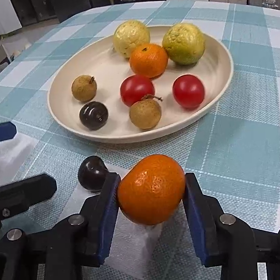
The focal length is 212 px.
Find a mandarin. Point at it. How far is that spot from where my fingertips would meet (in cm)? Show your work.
Where the fingertips would meet: at (152, 185), depth ≈ 12.9 cm
Mandarin: at (152, 188), depth ≈ 10.3 cm
Ahead = object depth - fingertip depth = 10.3 - 12.9 = -2.6 cm
Right of the fingertips ≈ 0.0 cm
Down from the fingertips ≈ -0.6 cm
Total distance = √(ahead² + right² + down²) = √((-2.6)² + 0.0² + (-0.6)²) = 2.7 cm
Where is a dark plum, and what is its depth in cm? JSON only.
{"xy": [91, 173], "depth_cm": 15.4}
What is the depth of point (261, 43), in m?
0.277
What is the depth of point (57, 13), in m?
2.006
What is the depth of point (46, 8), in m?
2.150
